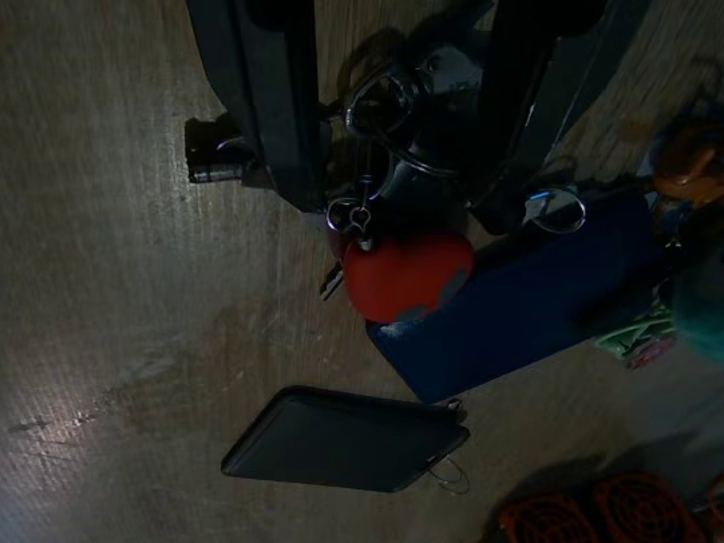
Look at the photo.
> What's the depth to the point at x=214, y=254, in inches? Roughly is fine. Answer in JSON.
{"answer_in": 6}
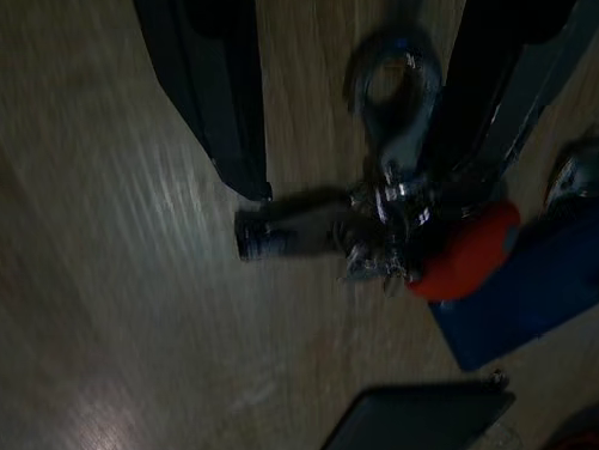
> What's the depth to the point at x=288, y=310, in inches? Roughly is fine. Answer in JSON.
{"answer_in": 7}
